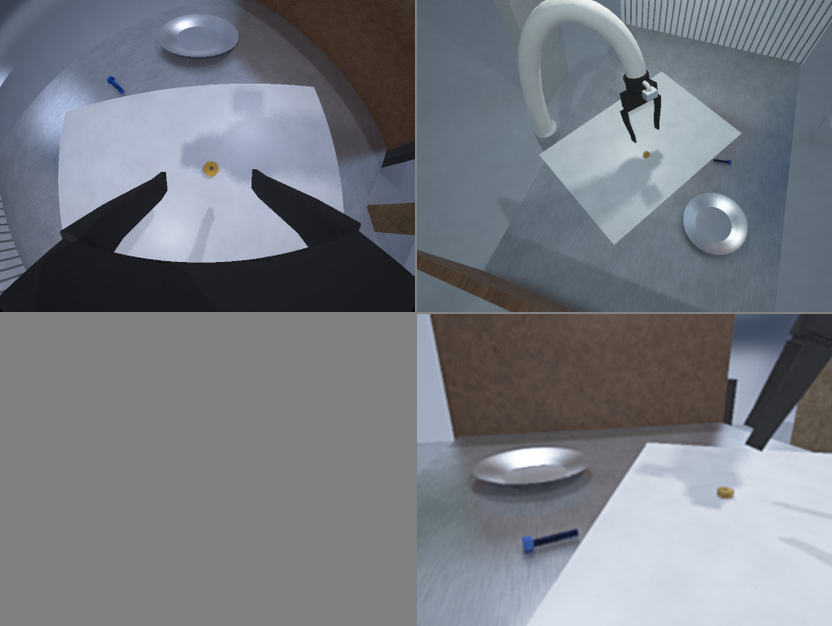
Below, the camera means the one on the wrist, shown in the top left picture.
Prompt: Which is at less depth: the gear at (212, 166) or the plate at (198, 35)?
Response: Looks like the gear.

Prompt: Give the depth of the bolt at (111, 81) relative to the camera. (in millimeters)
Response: Depth: 283 millimeters.

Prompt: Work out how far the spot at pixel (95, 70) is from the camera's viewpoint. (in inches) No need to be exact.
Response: Approximately 12 inches.

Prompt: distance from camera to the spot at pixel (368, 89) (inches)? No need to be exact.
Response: 12 inches from the camera.

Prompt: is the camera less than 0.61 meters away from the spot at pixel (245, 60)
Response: Yes

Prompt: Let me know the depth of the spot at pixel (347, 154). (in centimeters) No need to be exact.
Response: About 29 centimeters from the camera.

